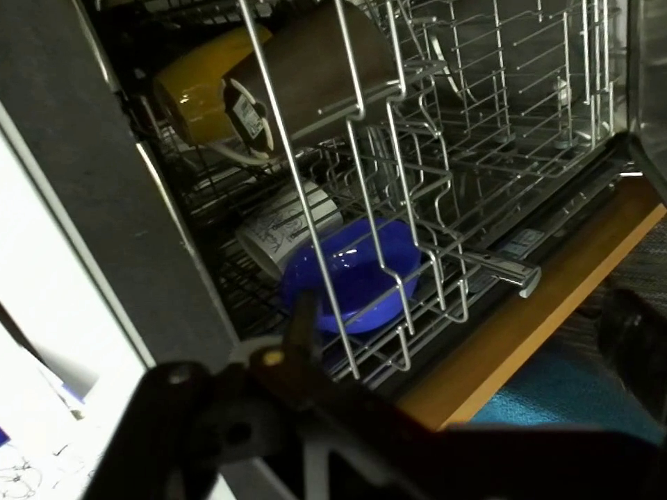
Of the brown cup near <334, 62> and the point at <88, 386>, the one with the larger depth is the brown cup near <334, 62>.
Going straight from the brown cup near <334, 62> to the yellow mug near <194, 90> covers 14.7 centimetres.
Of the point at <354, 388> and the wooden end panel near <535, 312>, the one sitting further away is the wooden end panel near <535, 312>.
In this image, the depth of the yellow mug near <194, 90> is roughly 43.5 centimetres.
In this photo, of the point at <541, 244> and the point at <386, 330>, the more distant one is the point at <541, 244>.
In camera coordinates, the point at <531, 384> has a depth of 62.1 centimetres.
